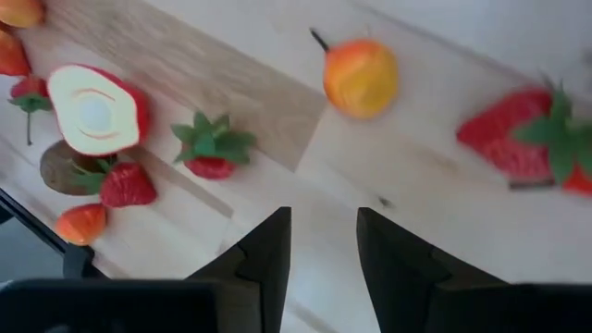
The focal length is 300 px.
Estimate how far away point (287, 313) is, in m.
0.20
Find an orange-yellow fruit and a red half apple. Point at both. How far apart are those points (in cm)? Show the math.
Orange-yellow fruit: at (361, 68), depth ≈ 11.6 cm
Red half apple: at (99, 105), depth ≈ 18.0 cm
Gap in the image plane ≈ 14.4 cm
Depth gap = 18.0 - 11.6 = 6.4 cm
Straight-line distance = sqrt(gap in the image plane^2 + depth gap^2) = sqrt(14.4^2 + 6.4^2) = 15.8 cm
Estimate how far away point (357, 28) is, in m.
0.14
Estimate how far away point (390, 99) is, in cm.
12.6
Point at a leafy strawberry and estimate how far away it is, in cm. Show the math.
Location: (122, 185)
Opposite edges: (78, 184), (152, 184)
Size in the image = 152 - 78 = 74 px
Real size ≈ 4.9 cm
Depth = focal length * real size / size in the image = 300 * 4.9 / 74 = 19.9 cm
